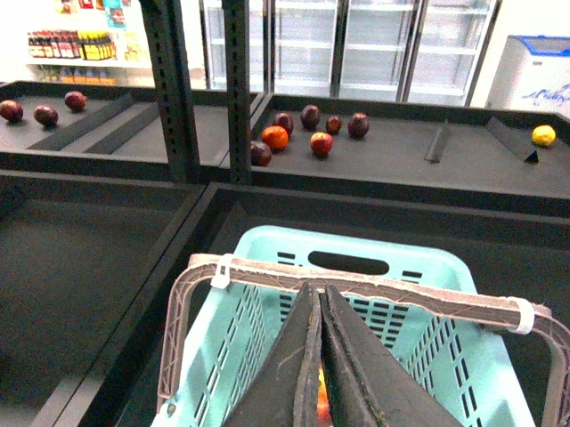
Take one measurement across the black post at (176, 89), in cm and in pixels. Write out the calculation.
Physical size: about 7.1 cm
Opposite edges: (156, 93), (189, 87)
Size in the image = sqrt((189 - 156)^2 + (93 - 87)^2) = 34 px
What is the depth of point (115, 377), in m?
0.448
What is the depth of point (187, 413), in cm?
29.4
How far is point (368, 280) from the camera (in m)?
0.243
